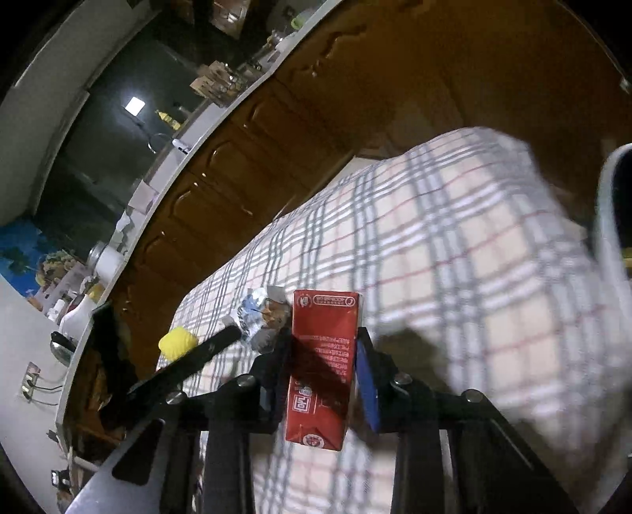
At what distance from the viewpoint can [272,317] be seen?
20.3cm

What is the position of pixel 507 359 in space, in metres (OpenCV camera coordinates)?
(0.106, 0.050, 0.101)

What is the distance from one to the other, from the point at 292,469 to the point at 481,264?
0.21 metres

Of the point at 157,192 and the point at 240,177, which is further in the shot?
the point at 157,192

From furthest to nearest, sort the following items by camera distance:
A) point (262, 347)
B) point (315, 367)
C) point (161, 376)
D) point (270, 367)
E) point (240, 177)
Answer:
point (240, 177)
point (262, 347)
point (161, 376)
point (315, 367)
point (270, 367)

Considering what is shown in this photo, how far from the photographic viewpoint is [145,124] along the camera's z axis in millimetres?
1267

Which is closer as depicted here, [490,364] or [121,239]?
[490,364]

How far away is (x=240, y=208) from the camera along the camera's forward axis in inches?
52.33

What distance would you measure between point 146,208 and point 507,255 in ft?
6.71

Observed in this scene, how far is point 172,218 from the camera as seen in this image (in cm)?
119.4

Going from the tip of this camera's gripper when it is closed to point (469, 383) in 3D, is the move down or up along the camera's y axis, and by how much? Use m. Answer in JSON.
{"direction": "down", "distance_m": 0.028}

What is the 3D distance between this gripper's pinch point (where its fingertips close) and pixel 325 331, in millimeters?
24

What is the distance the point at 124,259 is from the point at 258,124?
1.14 metres

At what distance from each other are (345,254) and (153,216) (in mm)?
1367

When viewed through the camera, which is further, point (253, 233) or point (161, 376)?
point (253, 233)

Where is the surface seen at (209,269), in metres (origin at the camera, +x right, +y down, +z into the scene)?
(-0.705, -0.015, 1.418)

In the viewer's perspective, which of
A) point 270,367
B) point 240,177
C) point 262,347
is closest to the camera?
point 270,367

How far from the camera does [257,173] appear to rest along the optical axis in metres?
1.27

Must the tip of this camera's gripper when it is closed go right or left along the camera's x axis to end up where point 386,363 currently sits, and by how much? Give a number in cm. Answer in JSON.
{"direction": "right", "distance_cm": 2.5}

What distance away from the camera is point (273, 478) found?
0.510 ft

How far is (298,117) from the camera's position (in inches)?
46.77

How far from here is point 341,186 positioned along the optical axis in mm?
319

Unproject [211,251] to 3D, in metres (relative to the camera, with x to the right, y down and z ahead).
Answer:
(-0.666, -0.128, 1.376)

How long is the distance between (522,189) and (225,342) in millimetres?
286

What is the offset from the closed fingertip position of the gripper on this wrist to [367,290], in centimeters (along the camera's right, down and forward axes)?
(3.8, -2.1, 7.4)

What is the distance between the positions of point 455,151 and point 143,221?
1.51m

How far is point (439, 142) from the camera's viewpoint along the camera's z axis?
226mm
